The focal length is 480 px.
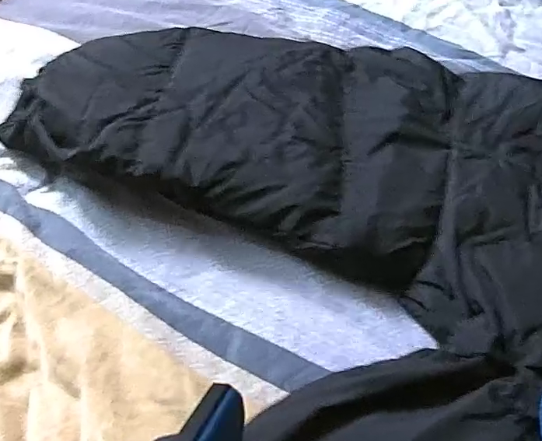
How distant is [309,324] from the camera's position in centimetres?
26.8

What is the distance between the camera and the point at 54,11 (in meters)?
0.49

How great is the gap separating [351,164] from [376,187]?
0.081ft

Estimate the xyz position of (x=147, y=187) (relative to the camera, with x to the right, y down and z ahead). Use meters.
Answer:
(-0.078, -0.021, 0.294)

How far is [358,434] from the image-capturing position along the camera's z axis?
191 mm

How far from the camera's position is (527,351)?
216 millimetres

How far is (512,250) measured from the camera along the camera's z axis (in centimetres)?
25.6

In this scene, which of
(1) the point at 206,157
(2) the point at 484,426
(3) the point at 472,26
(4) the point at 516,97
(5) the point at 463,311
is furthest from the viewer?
(3) the point at 472,26

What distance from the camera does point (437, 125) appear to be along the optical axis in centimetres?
34.1

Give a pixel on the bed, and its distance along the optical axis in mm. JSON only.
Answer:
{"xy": [12, 266], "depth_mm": 291}

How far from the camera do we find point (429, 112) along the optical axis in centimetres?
34.4

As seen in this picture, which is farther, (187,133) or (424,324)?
(187,133)

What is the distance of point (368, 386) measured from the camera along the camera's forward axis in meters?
0.20

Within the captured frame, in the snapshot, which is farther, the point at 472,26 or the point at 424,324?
the point at 472,26

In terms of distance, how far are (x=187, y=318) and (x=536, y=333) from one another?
0.633 feet

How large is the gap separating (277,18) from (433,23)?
194mm

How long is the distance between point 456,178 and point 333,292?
0.380 ft

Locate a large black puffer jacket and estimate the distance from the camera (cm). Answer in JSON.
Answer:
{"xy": [517, 219], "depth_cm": 28.3}

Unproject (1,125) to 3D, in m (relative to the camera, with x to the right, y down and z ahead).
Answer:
(-0.236, -0.082, 0.358)
